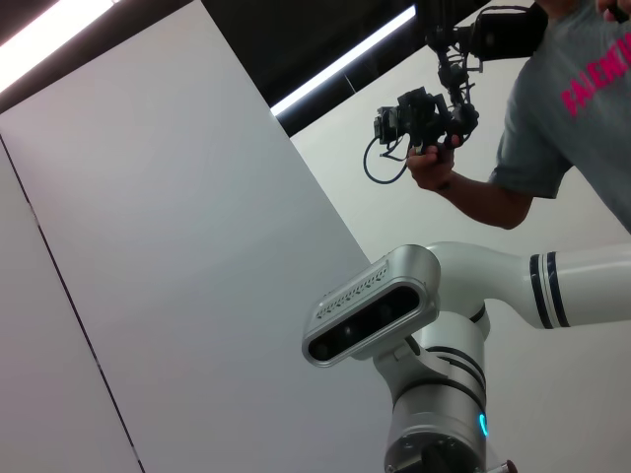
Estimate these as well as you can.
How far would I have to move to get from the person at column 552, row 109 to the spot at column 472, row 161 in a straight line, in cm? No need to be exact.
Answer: 148 centimeters.
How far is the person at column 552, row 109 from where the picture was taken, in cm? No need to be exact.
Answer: 96 centimeters.
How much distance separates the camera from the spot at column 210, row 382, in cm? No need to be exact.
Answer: 83 centimeters.
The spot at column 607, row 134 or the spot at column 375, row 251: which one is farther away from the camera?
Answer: The spot at column 375, row 251.
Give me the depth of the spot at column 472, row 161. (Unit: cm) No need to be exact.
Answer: 241 centimeters.
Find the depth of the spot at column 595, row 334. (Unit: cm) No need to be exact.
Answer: 201 centimeters.
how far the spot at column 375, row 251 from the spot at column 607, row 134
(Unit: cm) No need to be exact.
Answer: 151 centimeters.
